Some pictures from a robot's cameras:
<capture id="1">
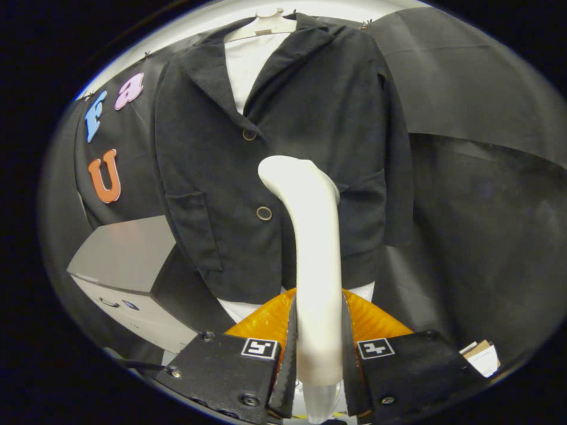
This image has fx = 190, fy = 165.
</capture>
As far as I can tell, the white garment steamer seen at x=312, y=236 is 12.8 centimetres from the camera.
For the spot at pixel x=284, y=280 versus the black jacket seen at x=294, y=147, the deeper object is the spot at pixel x=284, y=280.
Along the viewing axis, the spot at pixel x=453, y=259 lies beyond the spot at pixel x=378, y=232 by 14.3 centimetres.
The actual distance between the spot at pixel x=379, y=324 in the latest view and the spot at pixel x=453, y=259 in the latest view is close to 56.6 centimetres.
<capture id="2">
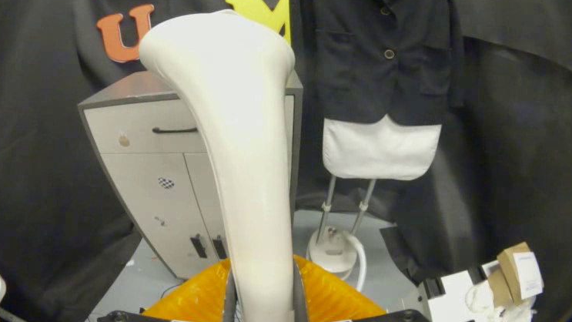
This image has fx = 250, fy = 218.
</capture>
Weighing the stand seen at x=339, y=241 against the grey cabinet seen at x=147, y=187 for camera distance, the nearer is the grey cabinet.
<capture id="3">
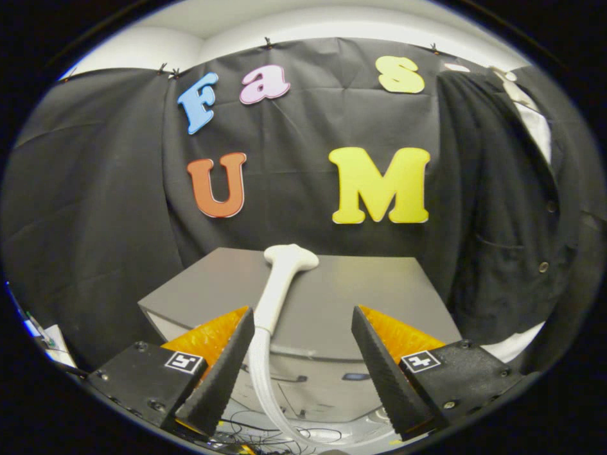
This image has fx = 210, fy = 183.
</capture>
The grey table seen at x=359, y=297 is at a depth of 30.5 centimetres.
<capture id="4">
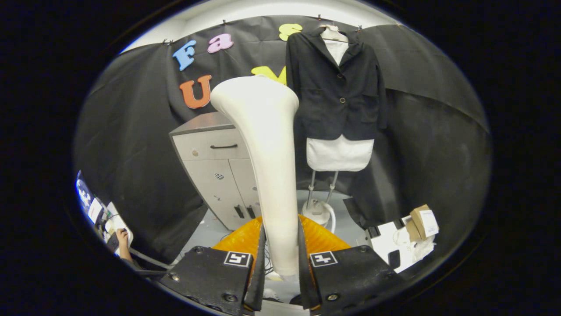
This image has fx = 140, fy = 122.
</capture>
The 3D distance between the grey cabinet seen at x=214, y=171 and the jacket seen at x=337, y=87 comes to 65.8 centimetres.
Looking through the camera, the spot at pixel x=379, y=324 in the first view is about 7.7 centimetres away.
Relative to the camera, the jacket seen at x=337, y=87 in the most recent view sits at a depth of 47.0 centimetres.
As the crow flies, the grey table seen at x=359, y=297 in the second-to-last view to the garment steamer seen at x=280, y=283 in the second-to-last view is 12.7 centimetres.
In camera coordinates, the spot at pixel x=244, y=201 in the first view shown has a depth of 25.5 centimetres.
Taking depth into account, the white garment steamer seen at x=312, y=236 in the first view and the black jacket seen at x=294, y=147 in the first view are 13.9 centimetres apart.
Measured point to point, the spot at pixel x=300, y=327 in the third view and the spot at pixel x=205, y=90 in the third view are 101.1 centimetres apart.
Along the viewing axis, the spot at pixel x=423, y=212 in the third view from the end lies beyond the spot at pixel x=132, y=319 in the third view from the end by 110.0 centimetres.
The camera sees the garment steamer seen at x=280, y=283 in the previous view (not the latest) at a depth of 29.5 centimetres.
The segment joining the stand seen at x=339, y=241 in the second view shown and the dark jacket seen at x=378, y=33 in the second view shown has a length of 104.1 centimetres.
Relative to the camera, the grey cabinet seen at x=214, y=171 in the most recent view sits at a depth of 56.5 centimetres.
